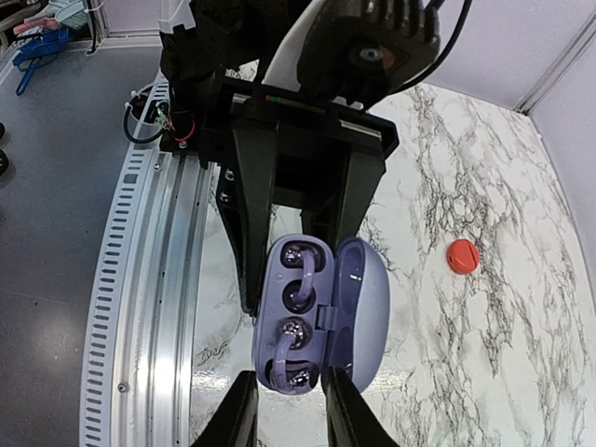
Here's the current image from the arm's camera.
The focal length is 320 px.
Question: In this picture, how far from the camera is the case at (307,312)? Give it in cm. Tell me briefly.
Answer: The depth is 11.9 cm.

Question: Check whether the distance from the camera to the raised bud at (281,359) is below 20 cm.
Answer: yes

Question: Where along the depth axis is the aluminium rail at (150,280), counting from the camera? Give it in cm. Tell me briefly.
Answer: Its depth is about 33.4 cm.

Question: Range to the point at (98,144)? Give it in cm. Tell me briefly.
Answer: I'd say 40.0 cm.

Question: Estimate the camera's range to the point at (285,254). Give it in cm. Tell me briefly.
Answer: It's 12.4 cm away.

Question: The point at (441,241) — depth? Give it in cm. Tell me briefly.
Answer: About 41.4 cm.

Question: If I'm looking through this camera, how far away is the point at (242,83)? Give it in cm. Tell me briefly.
Answer: I'd estimate 14.3 cm.

Question: At what distance from the camera does the point at (486,182) appear? Give it in cm. Tell me briefly.
Answer: Looks like 48.4 cm.

